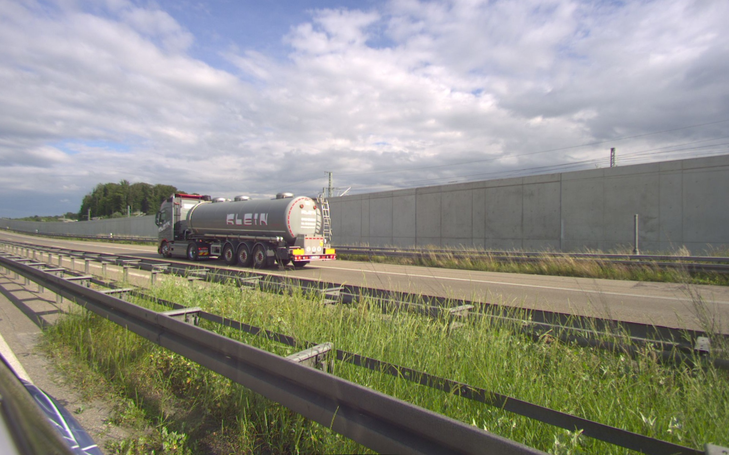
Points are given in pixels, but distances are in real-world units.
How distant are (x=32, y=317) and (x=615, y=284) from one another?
15.7 meters

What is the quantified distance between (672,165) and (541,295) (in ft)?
48.5

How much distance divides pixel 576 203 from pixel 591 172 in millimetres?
1820

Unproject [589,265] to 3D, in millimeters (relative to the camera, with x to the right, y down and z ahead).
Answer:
(9522, 1573, 15658)

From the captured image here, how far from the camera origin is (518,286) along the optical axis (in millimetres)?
11725

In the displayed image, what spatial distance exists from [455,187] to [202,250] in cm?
1681

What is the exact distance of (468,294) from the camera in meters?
10.1

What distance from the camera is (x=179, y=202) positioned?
22524 millimetres

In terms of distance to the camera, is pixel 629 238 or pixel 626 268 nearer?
pixel 626 268

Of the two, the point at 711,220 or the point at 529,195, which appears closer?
the point at 711,220

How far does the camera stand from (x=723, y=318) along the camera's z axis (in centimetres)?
705

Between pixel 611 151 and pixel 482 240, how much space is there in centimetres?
3539

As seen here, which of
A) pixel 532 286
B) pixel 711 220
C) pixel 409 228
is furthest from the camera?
pixel 409 228

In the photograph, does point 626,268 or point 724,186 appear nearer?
point 626,268

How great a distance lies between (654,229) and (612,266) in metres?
6.24

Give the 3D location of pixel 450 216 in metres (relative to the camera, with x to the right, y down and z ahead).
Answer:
(6.44, -0.66, 26.75)

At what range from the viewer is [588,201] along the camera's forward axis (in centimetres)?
2114

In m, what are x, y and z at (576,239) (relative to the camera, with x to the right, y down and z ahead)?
(12.32, 0.71, 21.49)

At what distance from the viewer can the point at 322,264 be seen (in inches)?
673

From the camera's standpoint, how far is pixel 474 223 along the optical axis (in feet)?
83.8

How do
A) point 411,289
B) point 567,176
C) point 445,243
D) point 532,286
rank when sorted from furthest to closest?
point 445,243 → point 567,176 → point 532,286 → point 411,289

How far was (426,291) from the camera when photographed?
10.3 m

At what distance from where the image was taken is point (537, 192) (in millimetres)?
22935
